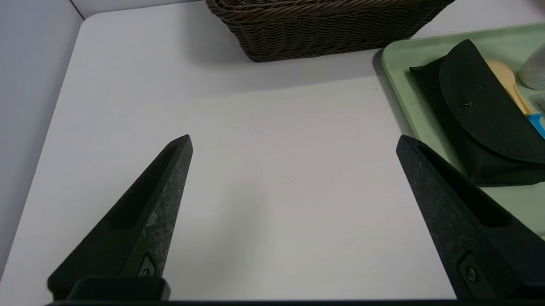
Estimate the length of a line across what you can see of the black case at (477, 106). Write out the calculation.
Real span ≈ 15.9 cm
Endpoints: (448, 52), (521, 185)
Apparent span = √((521 - 448)² + (185 - 52)²) = 152 px
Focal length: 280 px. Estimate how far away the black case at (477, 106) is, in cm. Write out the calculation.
Depth = focal length · real span / apparent span = 280 · 15.9 / 152 = 29.3 cm
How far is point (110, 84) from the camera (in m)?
0.369
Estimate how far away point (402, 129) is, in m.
0.313
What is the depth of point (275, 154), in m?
0.305
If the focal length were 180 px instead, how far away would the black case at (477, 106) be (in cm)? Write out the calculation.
Depth = focal length · real span / apparent span = 180 · 15.9 / 152 = 18.8 cm
